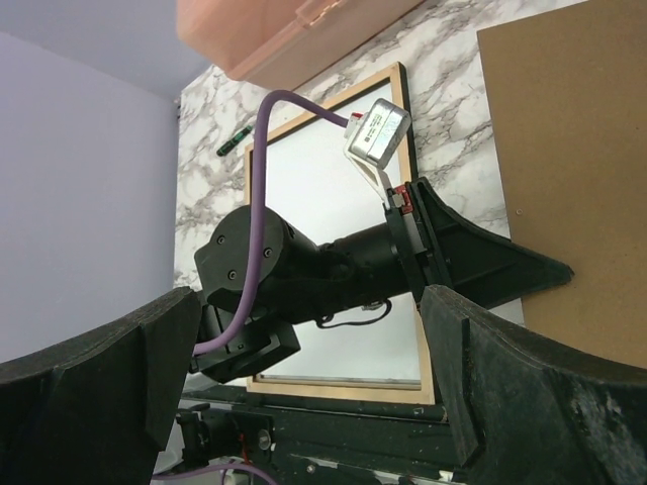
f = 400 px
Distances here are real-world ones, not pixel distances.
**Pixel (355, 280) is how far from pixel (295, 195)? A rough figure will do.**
0.39 metres.

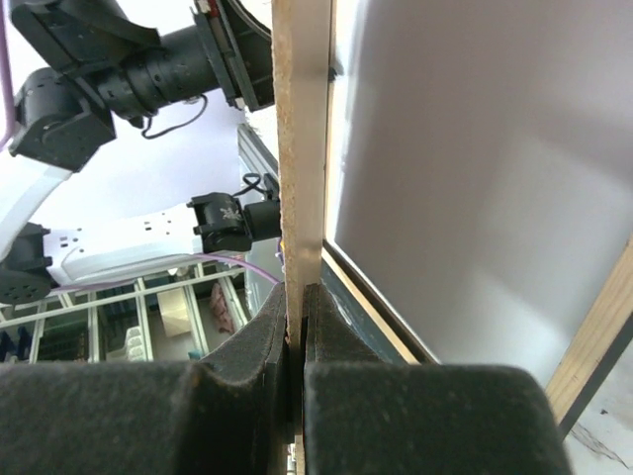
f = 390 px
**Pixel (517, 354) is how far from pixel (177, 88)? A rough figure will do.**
0.35 metres.

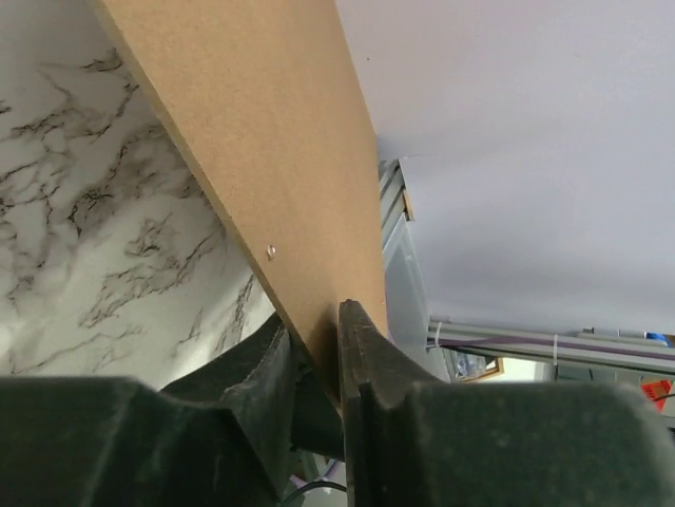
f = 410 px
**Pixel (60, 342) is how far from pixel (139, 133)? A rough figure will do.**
0.11 metres.

